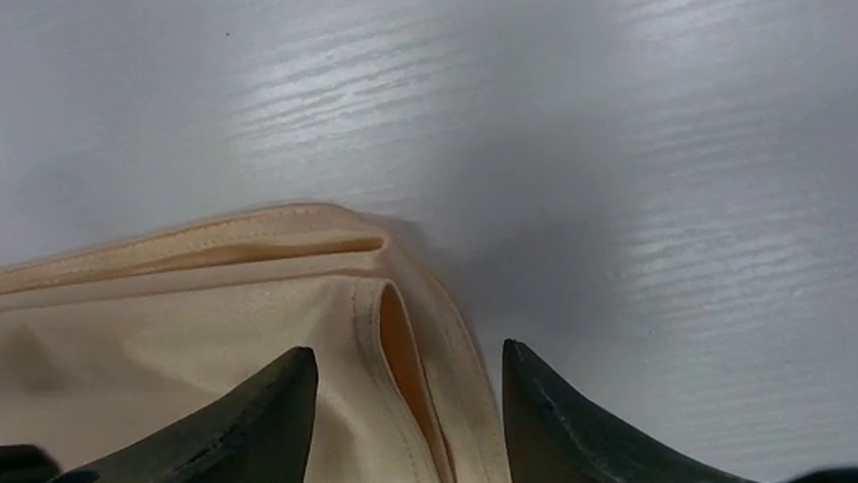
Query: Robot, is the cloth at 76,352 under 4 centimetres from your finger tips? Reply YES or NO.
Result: NO
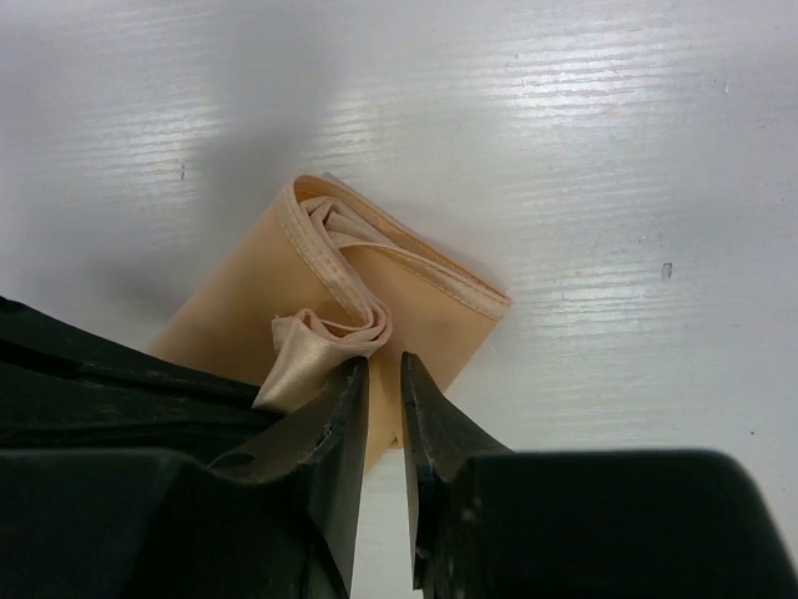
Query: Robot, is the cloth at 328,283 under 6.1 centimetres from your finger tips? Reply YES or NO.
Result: YES
